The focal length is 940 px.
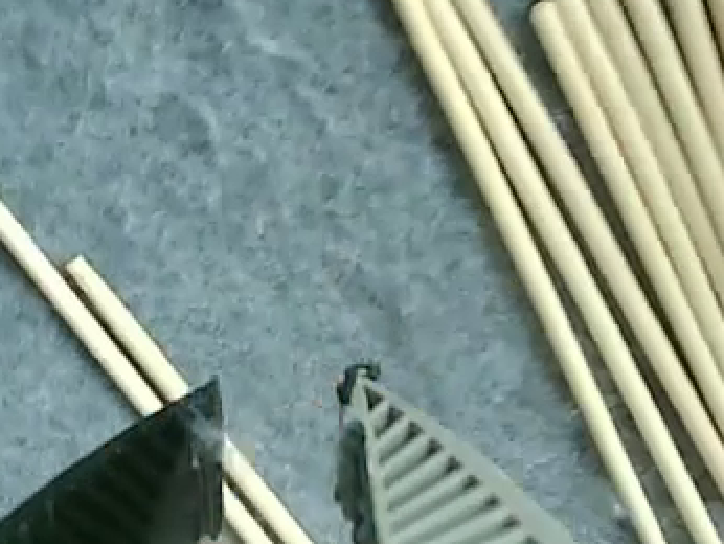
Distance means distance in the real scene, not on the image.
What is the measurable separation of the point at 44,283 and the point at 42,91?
4.4 centimetres

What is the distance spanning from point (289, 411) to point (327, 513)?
31 millimetres

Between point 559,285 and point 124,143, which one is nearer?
point 124,143

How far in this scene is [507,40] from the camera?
0.210m

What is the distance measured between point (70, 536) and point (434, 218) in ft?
0.452

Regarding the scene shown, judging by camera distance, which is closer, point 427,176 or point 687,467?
point 427,176

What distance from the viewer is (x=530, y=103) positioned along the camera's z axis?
21.2 cm

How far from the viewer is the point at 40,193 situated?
20.9cm

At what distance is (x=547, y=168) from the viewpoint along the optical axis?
0.220 metres

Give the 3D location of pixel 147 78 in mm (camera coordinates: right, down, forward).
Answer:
(-47, -43, 204)

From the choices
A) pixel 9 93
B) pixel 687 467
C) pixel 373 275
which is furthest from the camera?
pixel 687 467

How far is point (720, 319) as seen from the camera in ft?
0.770

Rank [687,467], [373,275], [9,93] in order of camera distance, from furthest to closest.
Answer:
[687,467]
[373,275]
[9,93]

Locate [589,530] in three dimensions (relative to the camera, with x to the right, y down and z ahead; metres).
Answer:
(0.059, 0.068, 0.255)

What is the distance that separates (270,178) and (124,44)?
44 mm

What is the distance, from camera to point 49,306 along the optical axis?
0.218 m

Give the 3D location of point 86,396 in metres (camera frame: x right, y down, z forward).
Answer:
(-0.068, 0.031, 0.227)

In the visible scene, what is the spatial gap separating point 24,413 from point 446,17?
5.37 inches

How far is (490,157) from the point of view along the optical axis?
0.215 meters

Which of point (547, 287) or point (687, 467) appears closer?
point (547, 287)

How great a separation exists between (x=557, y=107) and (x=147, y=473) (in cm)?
14.0

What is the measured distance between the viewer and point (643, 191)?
223 millimetres

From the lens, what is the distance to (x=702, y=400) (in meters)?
0.246
